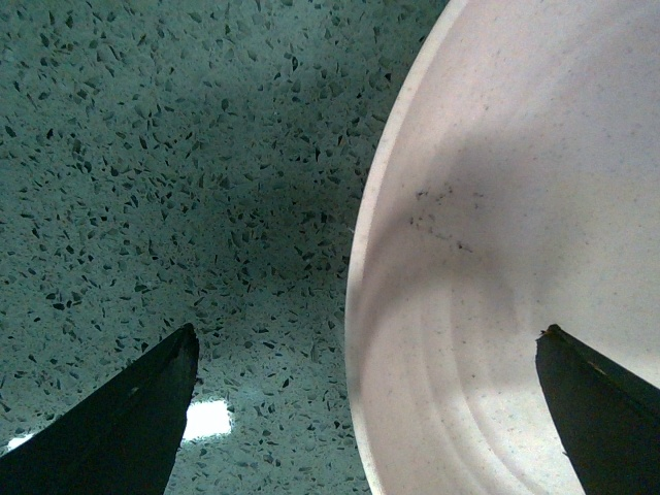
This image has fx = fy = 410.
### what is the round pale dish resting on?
a speckled counter

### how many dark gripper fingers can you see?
two

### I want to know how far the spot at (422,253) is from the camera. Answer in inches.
4.3

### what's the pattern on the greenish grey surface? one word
speckled

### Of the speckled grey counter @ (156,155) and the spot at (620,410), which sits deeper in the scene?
speckled grey counter @ (156,155)

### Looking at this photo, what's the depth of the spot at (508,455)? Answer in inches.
4.6

